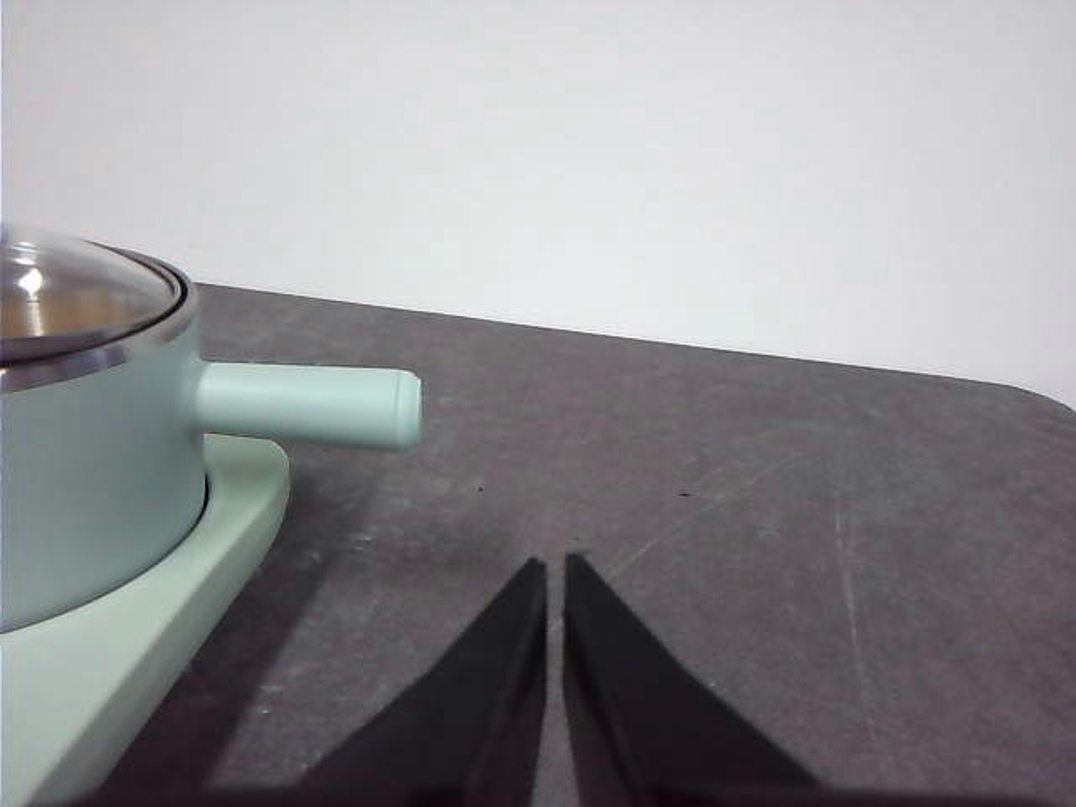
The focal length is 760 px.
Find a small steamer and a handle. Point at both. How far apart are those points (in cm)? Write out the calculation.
Small steamer: pixel (93, 469), depth ≈ 23.7 cm
Handle: pixel (313, 406), depth ≈ 27.2 cm
Difference across the image ≈ 6.0 cm
Depth difference = 27.2 − 23.7 = 3.5 cm
Total distance = √(difference across the image² + depth difference²) = √(6.0² + 3.5²) = 6.9 cm
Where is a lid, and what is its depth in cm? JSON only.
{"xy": [76, 305], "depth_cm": 31.3}
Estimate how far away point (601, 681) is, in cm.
8.4
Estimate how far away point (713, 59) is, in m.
0.645
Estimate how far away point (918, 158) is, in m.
0.664
